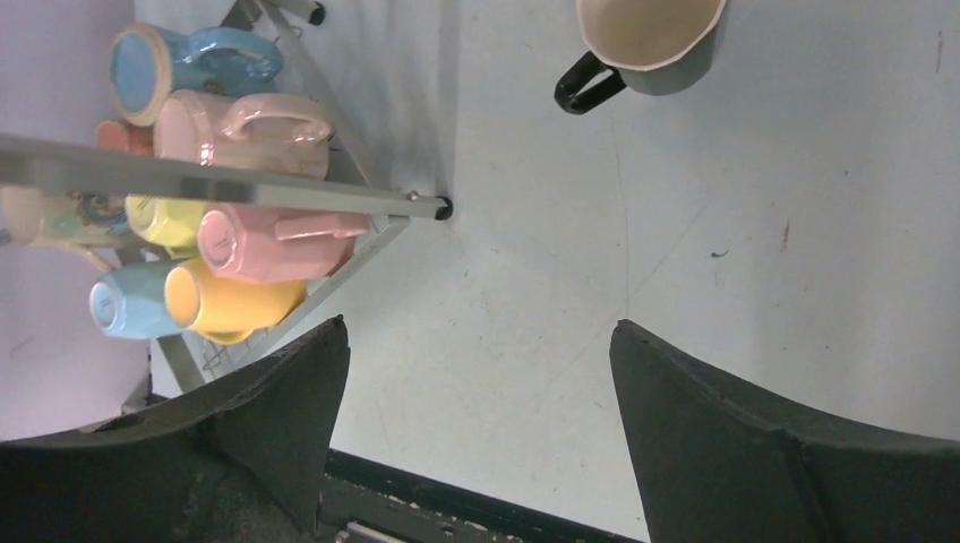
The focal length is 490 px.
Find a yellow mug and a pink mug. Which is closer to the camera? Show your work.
Yellow mug: pixel (221, 308), depth ≈ 42.2 cm
Pink mug: pixel (265, 243), depth ≈ 38.1 cm
Depths: 38.1 < 42.2
Closer to the camera: pink mug
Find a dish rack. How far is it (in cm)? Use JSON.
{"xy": [51, 166], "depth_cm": 19.2}
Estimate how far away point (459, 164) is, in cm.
46.4
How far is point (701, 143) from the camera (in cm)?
37.2
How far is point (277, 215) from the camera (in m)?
0.390
